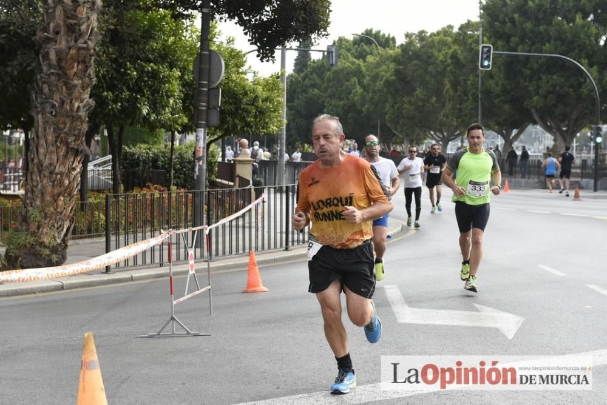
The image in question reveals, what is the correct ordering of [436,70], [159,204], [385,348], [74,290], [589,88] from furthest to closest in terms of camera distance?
[436,70] → [589,88] → [159,204] → [74,290] → [385,348]

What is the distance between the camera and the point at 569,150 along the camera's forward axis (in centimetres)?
3666

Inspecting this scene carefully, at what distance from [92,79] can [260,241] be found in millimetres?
4549

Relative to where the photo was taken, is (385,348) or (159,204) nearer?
(385,348)

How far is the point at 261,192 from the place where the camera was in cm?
1466

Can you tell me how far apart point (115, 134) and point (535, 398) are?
78.2 feet

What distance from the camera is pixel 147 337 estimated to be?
24.8 ft

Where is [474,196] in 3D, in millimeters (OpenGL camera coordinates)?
(1850, 62, -9648)

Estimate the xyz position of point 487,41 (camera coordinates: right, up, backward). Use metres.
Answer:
(10.35, 9.08, -50.41)

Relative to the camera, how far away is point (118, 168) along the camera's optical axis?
1841 centimetres

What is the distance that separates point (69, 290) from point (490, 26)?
42533mm

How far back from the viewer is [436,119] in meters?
69.9

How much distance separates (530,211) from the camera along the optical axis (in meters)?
23.5

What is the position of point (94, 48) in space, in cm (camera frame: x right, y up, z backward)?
(-272, 200, -1162)

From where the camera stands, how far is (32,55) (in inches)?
580

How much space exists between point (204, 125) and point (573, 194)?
2347cm

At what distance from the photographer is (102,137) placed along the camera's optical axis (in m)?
31.5

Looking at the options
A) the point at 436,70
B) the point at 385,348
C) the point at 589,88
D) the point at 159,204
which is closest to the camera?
the point at 385,348

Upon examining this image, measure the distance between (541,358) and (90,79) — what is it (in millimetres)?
7386

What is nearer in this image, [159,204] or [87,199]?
[159,204]

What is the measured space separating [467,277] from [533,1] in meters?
40.2

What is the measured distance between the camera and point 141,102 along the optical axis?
53.5 ft

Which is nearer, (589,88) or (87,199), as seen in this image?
(87,199)
